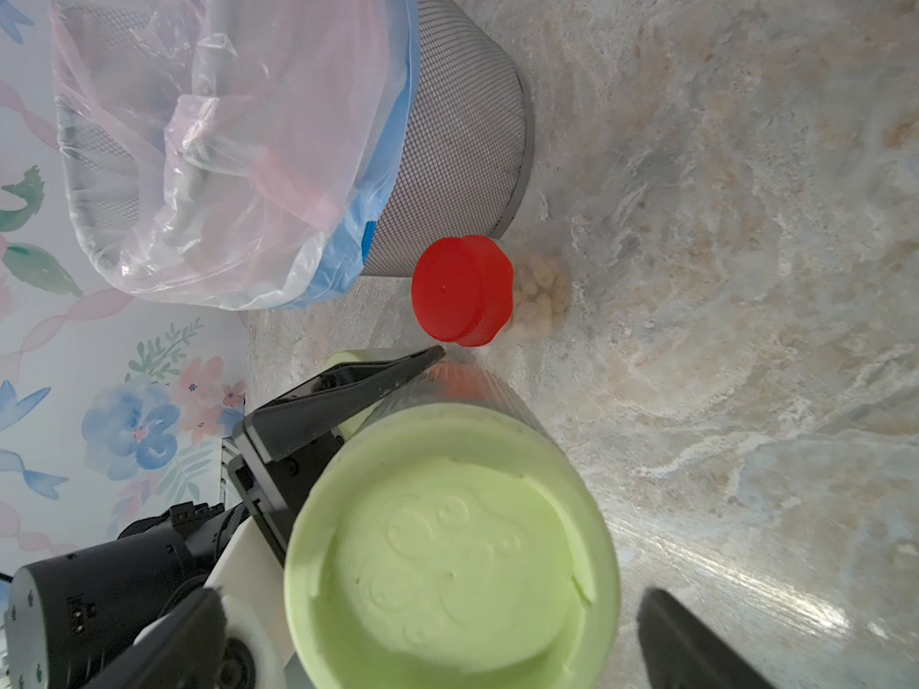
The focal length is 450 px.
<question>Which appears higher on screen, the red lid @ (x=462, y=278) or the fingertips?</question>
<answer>the red lid @ (x=462, y=278)</answer>
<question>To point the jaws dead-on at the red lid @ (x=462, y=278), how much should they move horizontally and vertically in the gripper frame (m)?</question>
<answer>0.014 meters to the right / 0.001 meters up</answer>
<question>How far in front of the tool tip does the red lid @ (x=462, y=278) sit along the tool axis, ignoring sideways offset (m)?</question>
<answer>0.220 meters</answer>
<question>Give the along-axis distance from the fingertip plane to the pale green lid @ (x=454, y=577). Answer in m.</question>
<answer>0.009 meters</answer>
